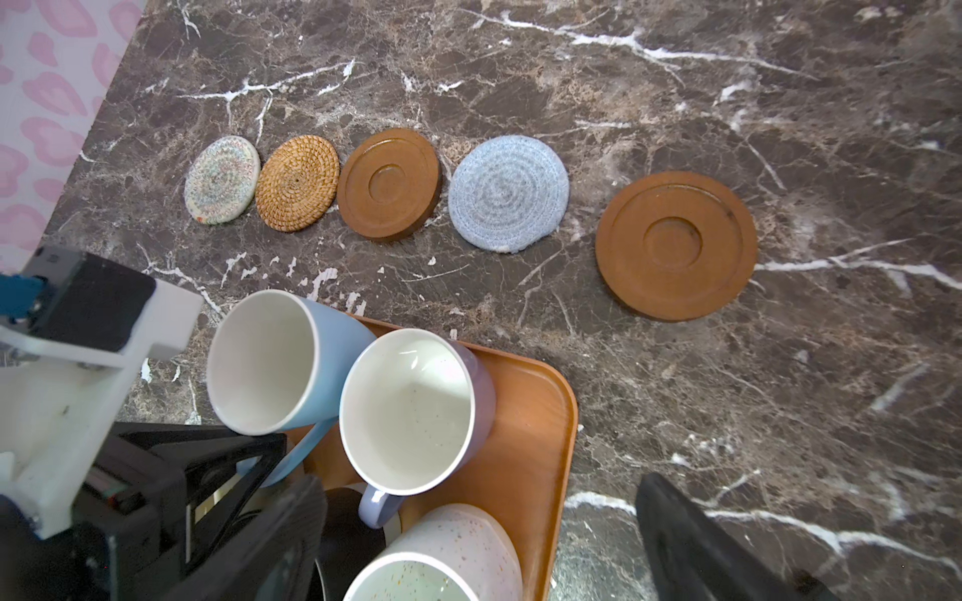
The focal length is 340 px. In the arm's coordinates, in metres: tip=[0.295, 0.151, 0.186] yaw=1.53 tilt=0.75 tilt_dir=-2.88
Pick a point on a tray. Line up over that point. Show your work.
Tray: at (536, 416)
Spot straight below the gripper: (534, 427)
Gap right in the picture ≈ 0.003 m
Gap up in the picture ≈ 0.008 m
Picture right, in the arm's axes = (cos(yaw), sin(yaw)) = (cos(1.53), sin(1.53)) = (0.041, 0.999)
Picture up, in the arm's axes = (-sin(yaw), cos(yaw)) = (-0.999, 0.041)
Move = gap right · picture right + gap up · picture up = 0.003 · (0.041, 0.999) + 0.008 · (-0.999, 0.041) = (-0.008, 0.003) m
New position = tip + move = (0.295, 0.151) + (-0.008, 0.003) = (0.287, 0.154) m
Distance to move = √((-0.008)² + 0.003²) = 0.009 m
Lined up to begin with (within 0.02 m)? 0.009 < 0.02, so yes
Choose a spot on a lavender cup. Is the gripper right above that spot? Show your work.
Lavender cup: at (416, 411)
Spot straight below the gripper: (534, 427)
Gap right in the picture ≈ -0.095 m
Gap up in the picture ≈ 0.011 m
Picture right, in the arm's axes = (cos(yaw), sin(yaw)) = (cos(1.53), sin(1.53)) = (0.041, 0.999)
Picture up, in the arm's axes = (-sin(yaw), cos(yaw)) = (-0.999, 0.041)
Move = gap right · picture right + gap up · picture up = -0.095 · (0.041, 0.999) + 0.011 · (-0.999, 0.041) = (-0.015, -0.094) m
New position = tip + move = (0.295, 0.151) + (-0.015, -0.094) = (0.280, 0.057) m
Distance to move = √((-0.015)² + (-0.094)²) = 0.095 m
Lined up (within 0.02 m)? 0.095 ≥ 0.02, so no
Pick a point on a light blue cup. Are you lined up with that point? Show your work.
Light blue cup: at (271, 358)
Spot straight below the gripper: (534, 427)
Gap right in the picture ≈ -0.177 m
Gap up in the picture ≈ 0.048 m
Picture right, in the arm's axes = (cos(yaw), sin(yaw)) = (cos(1.53), sin(1.53)) = (0.041, 0.999)
Picture up, in the arm's axes = (-sin(yaw), cos(yaw)) = (-0.999, 0.041)
Move = gap right · picture right + gap up · picture up = -0.177 · (0.041, 0.999) + 0.048 · (-0.999, 0.041) = (-0.055, -0.175) m
New position = tip + move = (0.295, 0.151) + (-0.055, -0.175) = (0.240, -0.024) m
Distance to move = √((-0.055)² + (-0.175)²) = 0.183 m
Lined up (within 0.02 m)? 0.183 ≥ 0.02, so no
